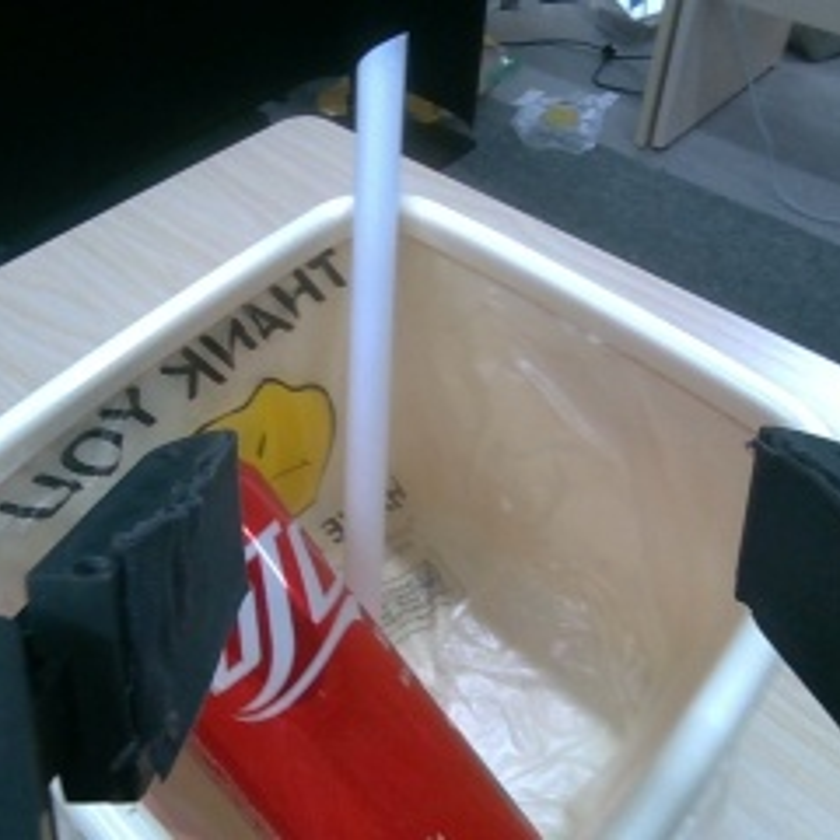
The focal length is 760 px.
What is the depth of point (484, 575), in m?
0.30
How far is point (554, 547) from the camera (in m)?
0.27
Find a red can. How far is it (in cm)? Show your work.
Position in the image: (334, 743)
Edges: (221, 779), (391, 649)
Size in pixels = √((391 − 221)² + (779 − 649)²) = 214 px
Actual size ≈ 4.9 cm
Distance from the camera = focal length × actual size ÷ size in pixels = 760 × 4.9 ÷ 214 = 17.4 cm
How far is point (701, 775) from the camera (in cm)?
12.4
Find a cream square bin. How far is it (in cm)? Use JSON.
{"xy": [575, 418], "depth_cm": 22.3}
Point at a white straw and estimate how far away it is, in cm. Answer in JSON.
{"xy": [369, 253], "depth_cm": 20.8}
